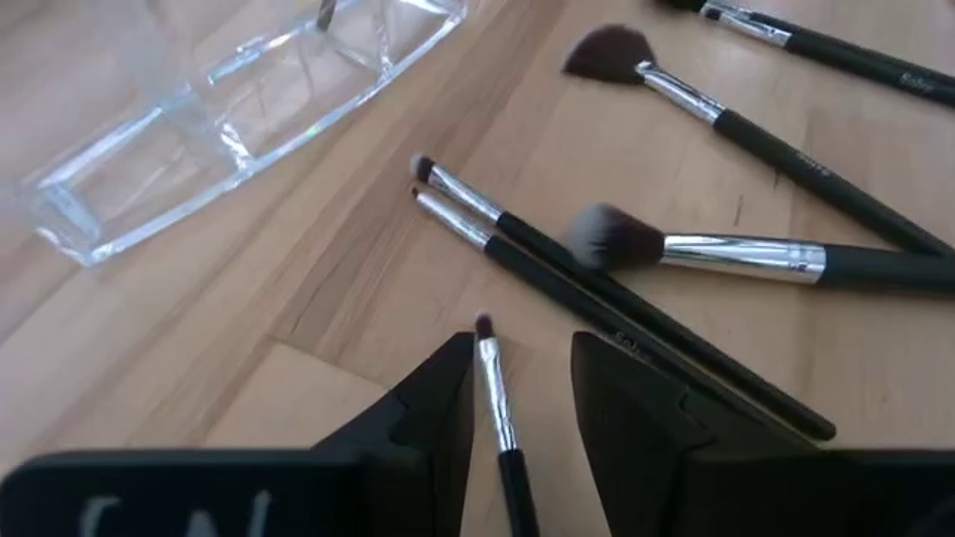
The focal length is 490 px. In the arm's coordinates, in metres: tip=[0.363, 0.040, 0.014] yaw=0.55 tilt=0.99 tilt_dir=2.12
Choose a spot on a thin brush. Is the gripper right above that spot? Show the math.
Thin brush: at (496, 396)
Where the gripper would land: (520, 394)
Error right in the picture ≈ -0.006 m
Error up in the picture ≈ -0.001 m
Picture right, in the arm's axes = (cos(yaw), sin(yaw)) = (cos(0.55), sin(0.55)) = (0.853, 0.523)
Picture up, in the arm's axes = (-sin(yaw), cos(yaw)) = (-0.523, 0.853)
Move = error right * picture right + error up * picture up = -0.006 * (0.853, 0.523) + (-0.001) * (-0.523, 0.853) = (-0.005, -0.004) m
Goal = tip + move = (0.363, 0.040) + (-0.005, -0.004) = (0.358, 0.036) m
Distance to move = sqrt((-0.005)^2 + (-0.004)^2) = 0.006 m
Lined up (within 0.02 m)? 0.006 < 0.02, so yes
